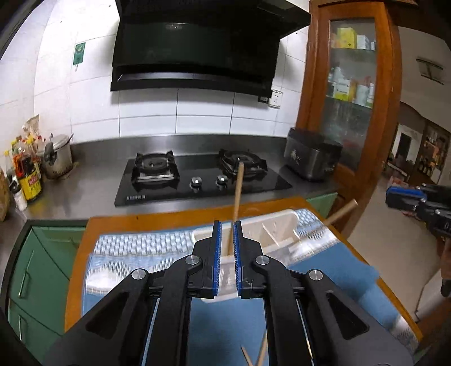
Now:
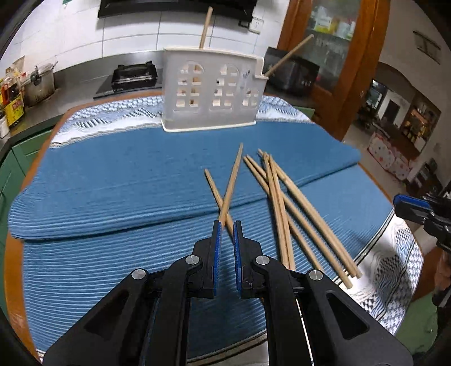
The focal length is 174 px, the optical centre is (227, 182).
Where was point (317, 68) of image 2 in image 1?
[340, 149]
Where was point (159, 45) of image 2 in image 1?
[178, 129]
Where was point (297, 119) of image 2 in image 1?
[323, 244]
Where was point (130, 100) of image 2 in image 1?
[157, 238]
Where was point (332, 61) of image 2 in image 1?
[353, 134]
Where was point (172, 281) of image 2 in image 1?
on the gripper
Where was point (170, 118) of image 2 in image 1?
hidden
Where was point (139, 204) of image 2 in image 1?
out of view
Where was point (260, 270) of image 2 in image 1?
on the gripper
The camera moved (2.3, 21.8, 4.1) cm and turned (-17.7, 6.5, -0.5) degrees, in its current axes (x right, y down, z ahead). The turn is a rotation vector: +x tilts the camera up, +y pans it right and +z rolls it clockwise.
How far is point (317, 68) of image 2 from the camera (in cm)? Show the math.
Same point in image 1: (340, 149)
Lens distortion: too large to triangulate
Depth ≈ 71.3 cm
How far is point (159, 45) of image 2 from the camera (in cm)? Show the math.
Same point in image 1: (178, 129)
Lens distortion: too large to triangulate
Depth ≈ 70.9 cm
